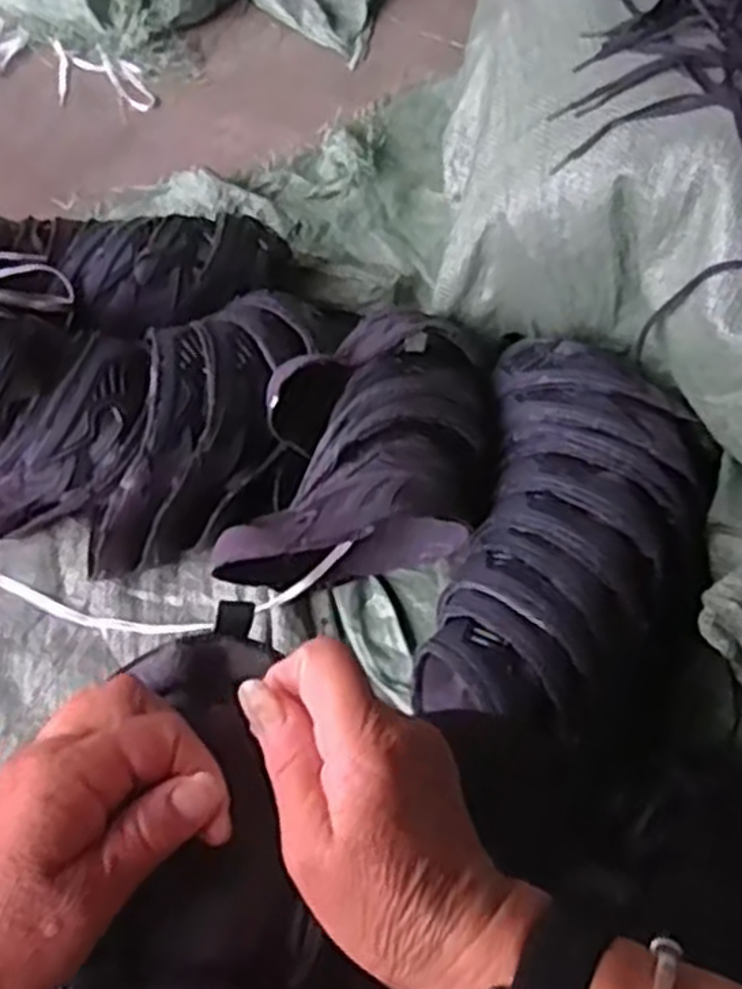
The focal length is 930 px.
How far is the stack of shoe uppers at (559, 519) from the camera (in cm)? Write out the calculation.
Edges: (621, 355), (526, 722)
Physical span: about 30.8 cm
Apparent span = sqrt((621 - 526)^2 + (722 - 355)^2) = 379 px
Distance from the camera = focal length * physical span / apparent span = 930 * 30.8 / 379 = 75.6 cm
